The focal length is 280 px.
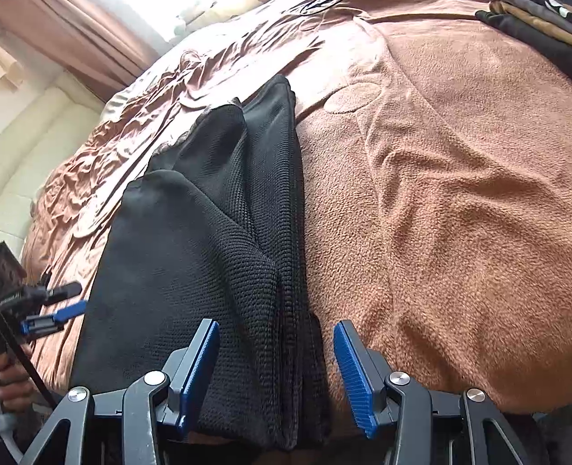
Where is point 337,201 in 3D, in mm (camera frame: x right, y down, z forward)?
(32, -20, 175)

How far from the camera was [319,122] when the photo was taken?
23.4 cm

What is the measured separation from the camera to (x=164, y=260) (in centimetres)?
19.0

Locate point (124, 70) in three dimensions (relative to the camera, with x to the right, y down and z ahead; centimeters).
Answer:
(-83.7, -88.6, 115.2)

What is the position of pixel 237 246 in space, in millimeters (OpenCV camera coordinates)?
(-27, 7, 156)

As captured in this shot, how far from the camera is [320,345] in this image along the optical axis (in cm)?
12.9

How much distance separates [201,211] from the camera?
0.189 m

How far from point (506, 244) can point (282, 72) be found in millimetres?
346

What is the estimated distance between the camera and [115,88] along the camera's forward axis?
3.976ft

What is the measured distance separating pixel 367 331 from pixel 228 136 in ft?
0.627

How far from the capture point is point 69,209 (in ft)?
1.920

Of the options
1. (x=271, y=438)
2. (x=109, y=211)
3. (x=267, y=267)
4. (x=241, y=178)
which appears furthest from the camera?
(x=109, y=211)

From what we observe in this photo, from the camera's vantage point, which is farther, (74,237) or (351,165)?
(74,237)

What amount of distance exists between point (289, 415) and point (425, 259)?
3.78 inches

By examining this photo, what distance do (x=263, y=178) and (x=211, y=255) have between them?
0.212ft

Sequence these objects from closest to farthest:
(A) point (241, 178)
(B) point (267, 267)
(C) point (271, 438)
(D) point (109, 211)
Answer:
(C) point (271, 438)
(B) point (267, 267)
(A) point (241, 178)
(D) point (109, 211)

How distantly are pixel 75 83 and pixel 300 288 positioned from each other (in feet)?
5.849

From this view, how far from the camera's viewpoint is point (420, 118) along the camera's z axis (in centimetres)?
17.5

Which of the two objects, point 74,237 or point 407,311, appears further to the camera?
point 74,237

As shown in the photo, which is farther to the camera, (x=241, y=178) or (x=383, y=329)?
(x=241, y=178)

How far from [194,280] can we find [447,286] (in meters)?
0.138

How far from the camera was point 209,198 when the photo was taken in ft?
0.647

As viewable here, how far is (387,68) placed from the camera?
0.736ft
